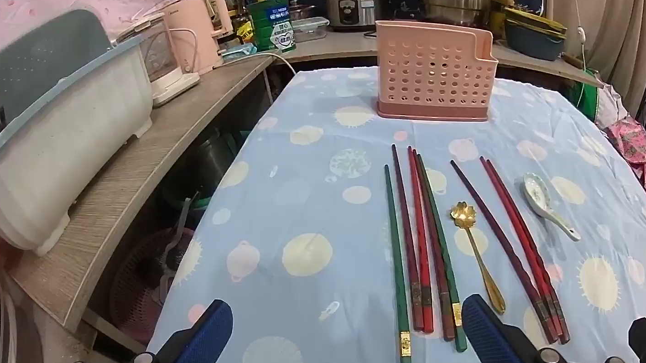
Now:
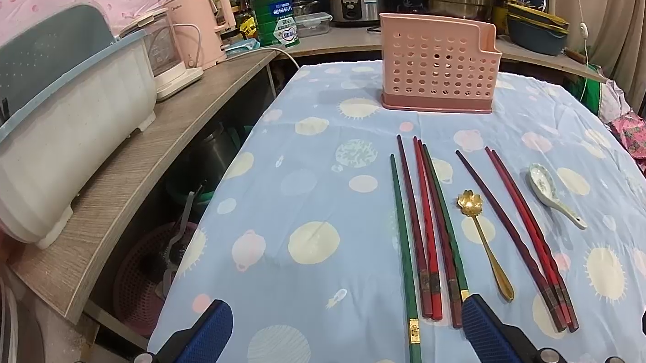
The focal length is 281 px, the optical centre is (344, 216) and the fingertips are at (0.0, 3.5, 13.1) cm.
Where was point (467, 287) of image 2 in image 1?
[459, 301]
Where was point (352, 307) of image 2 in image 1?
[345, 319]
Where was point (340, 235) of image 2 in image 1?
[333, 247]
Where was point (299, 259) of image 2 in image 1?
[292, 271]
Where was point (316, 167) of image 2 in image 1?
[310, 176]
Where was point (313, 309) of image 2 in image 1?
[306, 320]
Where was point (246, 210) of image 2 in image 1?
[241, 220]
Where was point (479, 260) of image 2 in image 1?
[471, 272]
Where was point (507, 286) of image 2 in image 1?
[499, 298]
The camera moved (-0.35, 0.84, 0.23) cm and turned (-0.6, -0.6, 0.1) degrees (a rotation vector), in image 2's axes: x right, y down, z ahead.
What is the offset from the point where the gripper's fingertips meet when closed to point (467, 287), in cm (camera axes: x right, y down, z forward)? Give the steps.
Same point in image 1: (459, 301)
Lens distortion: large, but it has little effect on this depth
Without the rotation = (459, 301) rotated by (0.6, 0.6, -0.1) degrees = (462, 298)
Disparity in y = 298 − 287 = 11 px
Pixels from centre = 298 − 216 = 82 px
Depth = (focal length × move down − pixels from centre × move ahead) / disparity = (281 × 0.84 − 82 × 0.23) / 11 = (236.04 − 18.86) / 11 = 217.18 / 11 = 19.7 cm
Right of the camera ≈ 9.5 cm
Down from the camera ≈ 5.5 cm
From the fingertips = (right, down, depth) − fingertips = (9.5, 5.5, 19.7) − (0.0, 3.5, 13.1) = (9.5, 2.0, 6.6) cm
Would the fingertips close on that exact spot? no
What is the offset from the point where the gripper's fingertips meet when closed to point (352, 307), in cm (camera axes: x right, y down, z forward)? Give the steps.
Same point in image 1: (345, 319)
Lens distortion: small
Without the rotation = (345, 319) rotated by (0.6, 0.6, -0.1) degrees = (348, 316)
Disparity in y = 316 − 307 = 9 px, too small to triangulate
Depth ≈ 20.7 cm
Right of the camera ≈ 0.6 cm
Down from the camera ≈ 7.0 cm
From the fingertips = (right, down, depth) − fingertips = (0.6, 7.0, 20.7) − (0.0, 3.5, 13.1) = (0.6, 3.5, 7.6) cm
Would the fingertips close on that exact spot? no
